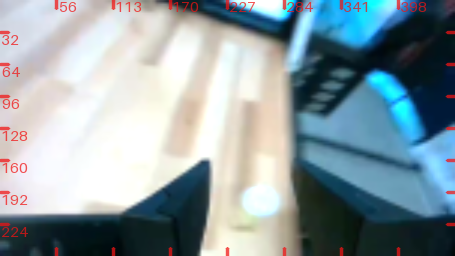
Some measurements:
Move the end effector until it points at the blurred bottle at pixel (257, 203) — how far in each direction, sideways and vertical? Move 1.6 cm right and 8.3 cm down.
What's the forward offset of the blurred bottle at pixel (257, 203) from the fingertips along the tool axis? Roughly 8.4 cm ahead of the tips.
